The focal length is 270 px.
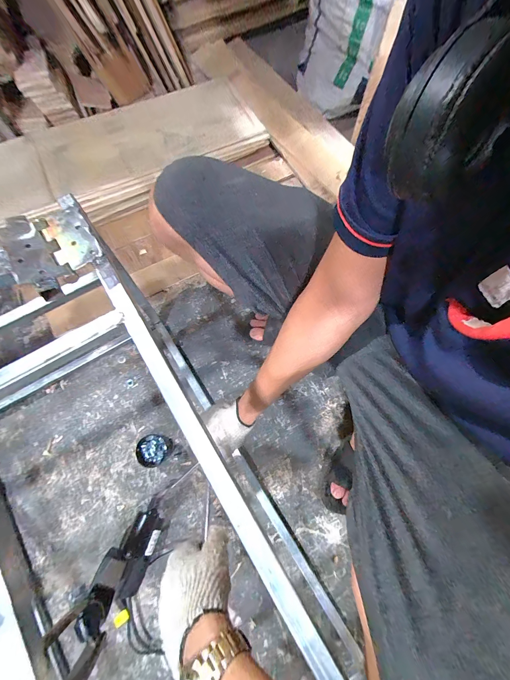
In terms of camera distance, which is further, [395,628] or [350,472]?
[350,472]

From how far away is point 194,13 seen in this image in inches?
28.49

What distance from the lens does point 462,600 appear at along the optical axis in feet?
0.64

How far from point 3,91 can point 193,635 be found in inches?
44.94

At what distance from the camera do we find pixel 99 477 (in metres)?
0.55

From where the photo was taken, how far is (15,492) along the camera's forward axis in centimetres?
53.5

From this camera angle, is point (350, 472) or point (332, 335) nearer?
point (332, 335)

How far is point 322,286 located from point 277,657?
65.0 cm

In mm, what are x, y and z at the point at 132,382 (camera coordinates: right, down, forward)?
(-279, 96, 612)

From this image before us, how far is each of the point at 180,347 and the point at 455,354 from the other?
1.763ft

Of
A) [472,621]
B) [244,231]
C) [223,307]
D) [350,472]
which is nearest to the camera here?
[472,621]

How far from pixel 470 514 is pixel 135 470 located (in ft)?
1.83

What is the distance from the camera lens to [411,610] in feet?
0.65

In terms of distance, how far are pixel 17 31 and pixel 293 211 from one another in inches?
40.65

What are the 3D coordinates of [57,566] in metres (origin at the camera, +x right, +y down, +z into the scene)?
(-0.370, 0.426, 0.505)

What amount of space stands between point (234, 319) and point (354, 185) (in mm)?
462

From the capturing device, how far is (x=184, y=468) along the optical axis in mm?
565

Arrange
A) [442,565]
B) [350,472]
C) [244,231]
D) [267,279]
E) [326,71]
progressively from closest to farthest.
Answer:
1. [442,565]
2. [244,231]
3. [267,279]
4. [350,472]
5. [326,71]

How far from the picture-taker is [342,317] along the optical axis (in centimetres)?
33.6

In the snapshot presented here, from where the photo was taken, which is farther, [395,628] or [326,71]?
[326,71]

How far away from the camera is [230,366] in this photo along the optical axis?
63.5cm

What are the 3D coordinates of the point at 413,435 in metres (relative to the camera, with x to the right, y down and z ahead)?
(0.176, 0.107, 0.299)

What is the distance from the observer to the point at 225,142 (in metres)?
0.68
